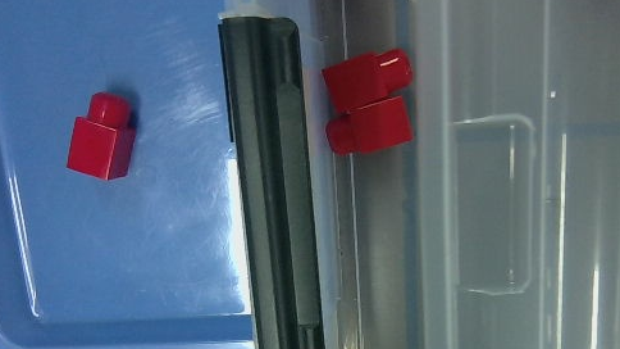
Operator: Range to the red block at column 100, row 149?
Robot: Maybe 402mm.
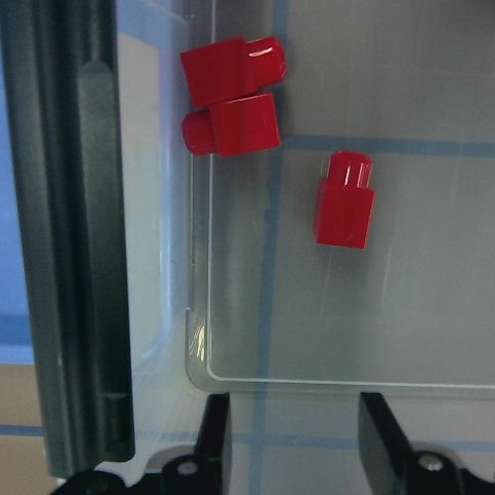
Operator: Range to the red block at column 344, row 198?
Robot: Maybe 278mm.
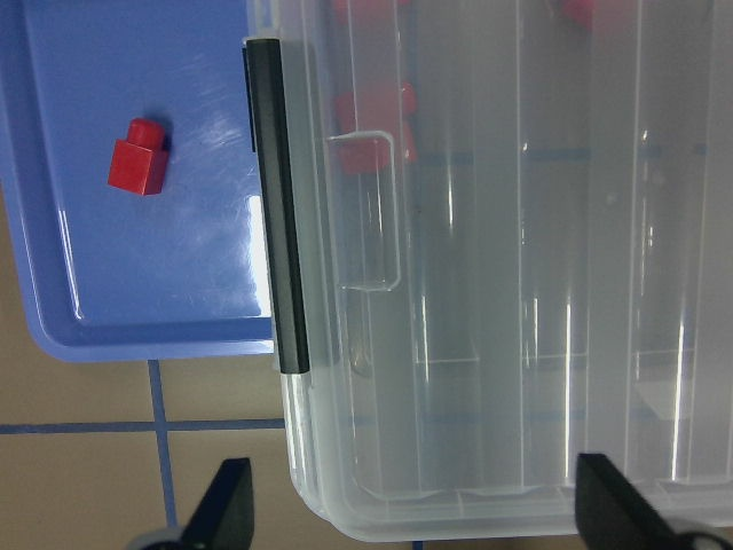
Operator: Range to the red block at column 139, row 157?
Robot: Maybe 404mm.
